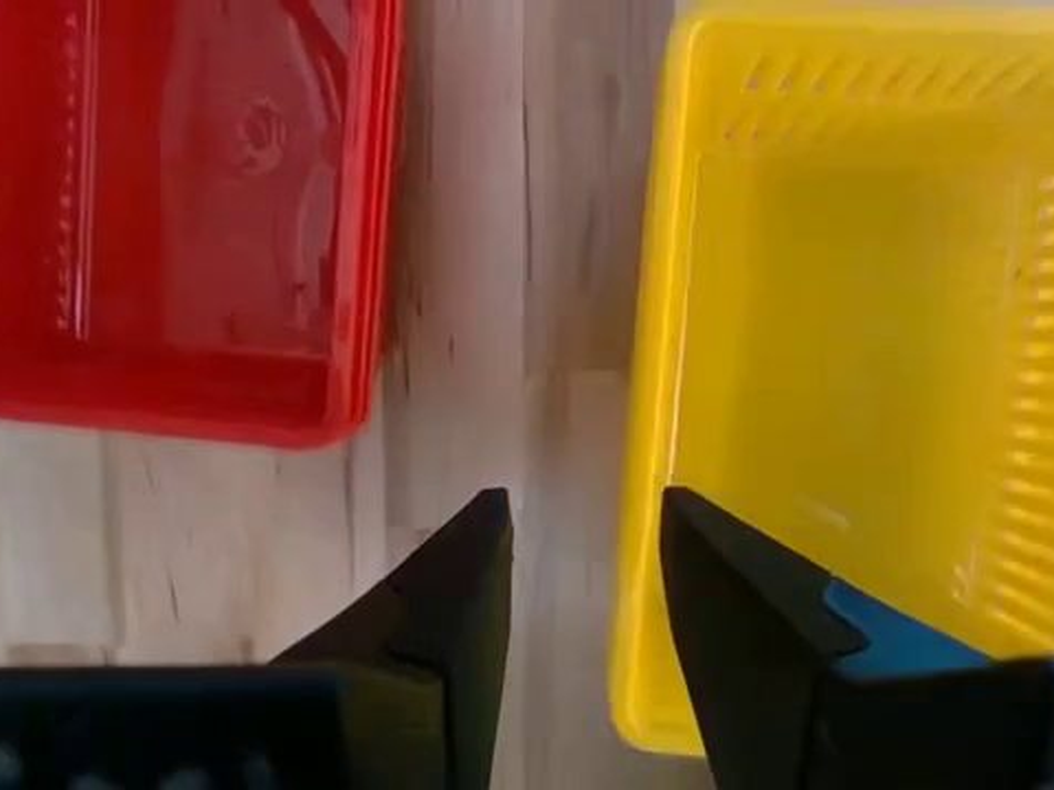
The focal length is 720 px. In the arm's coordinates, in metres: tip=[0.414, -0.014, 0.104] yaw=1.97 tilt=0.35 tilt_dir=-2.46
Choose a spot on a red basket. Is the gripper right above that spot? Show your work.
Red basket: pixel (124, 152)
Going straight down, the gripper lands at: (595, 447)
Gap right in the image: about -0.147 m
Gap up in the image: about 0.091 m
Image right, in the arm's axes = (cos(yaw), sin(yaw)) = (cos(1.97), sin(1.97)) = (-0.389, 0.921)
Image up, in the arm's axes = (-sin(yaw), cos(yaw)) = (-0.921, -0.389)
Move = gap right * image right + gap up * image up = -0.147 * (-0.389, 0.921) + 0.091 * (-0.921, -0.389) = (-0.027, -0.171) m
Goal = tip + move = (0.414, -0.014) + (-0.027, -0.171) = (0.387, -0.185) m
Distance to move = sqrt((-0.027)^2 + (-0.171)^2) = 0.173 m
Lined up (within 0.02 m)? 0.173 >= 0.02, so no
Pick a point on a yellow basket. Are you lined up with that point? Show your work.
Yellow basket: pixel (923, 376)
Going straight down, the gripper lands at: (595, 447)
Gap right in the image: about 0.096 m
Gap up in the image: about 0.022 m
Image right, in the arm's axes = (cos(yaw), sin(yaw)) = (cos(1.97), sin(1.97)) = (-0.389, 0.921)
Image up, in the arm's axes = (-sin(yaw), cos(yaw)) = (-0.921, -0.389)
Move = gap right * image right + gap up * image up = 0.096 * (-0.389, 0.921) + 0.022 * (-0.921, -0.389) = (-0.058, 0.080) m
Goal = tip + move = (0.414, -0.014) + (-0.058, 0.080) = (0.356, 0.066) m
Distance to move = sqrt((-0.058)^2 + 0.080^2) = 0.099 m
Lined up (within 0.02 m)? 0.099 >= 0.02, so no
